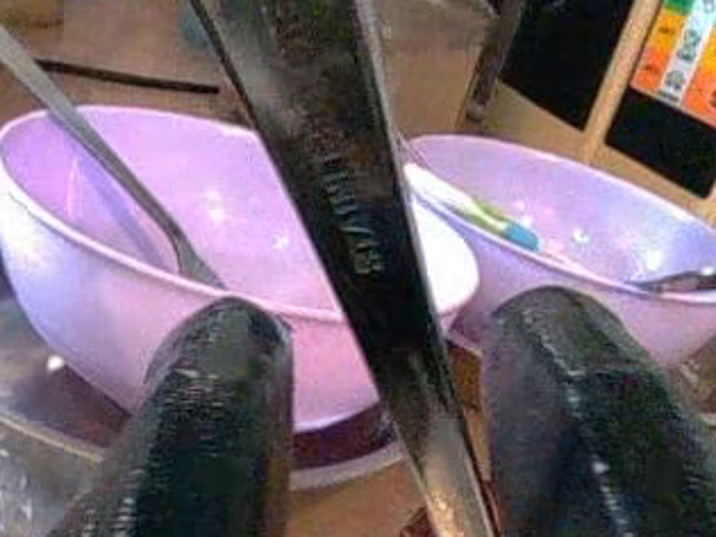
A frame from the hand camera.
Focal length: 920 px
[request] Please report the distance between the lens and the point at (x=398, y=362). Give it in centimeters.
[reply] 8.1 centimeters
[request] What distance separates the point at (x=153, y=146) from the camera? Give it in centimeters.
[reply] 31.3 centimeters
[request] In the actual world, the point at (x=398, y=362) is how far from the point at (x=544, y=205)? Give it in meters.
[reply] 0.341 meters
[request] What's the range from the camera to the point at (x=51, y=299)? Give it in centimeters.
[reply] 22.4 centimeters
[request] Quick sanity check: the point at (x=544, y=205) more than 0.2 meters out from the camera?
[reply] yes
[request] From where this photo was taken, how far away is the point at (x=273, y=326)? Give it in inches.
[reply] 3.7 inches
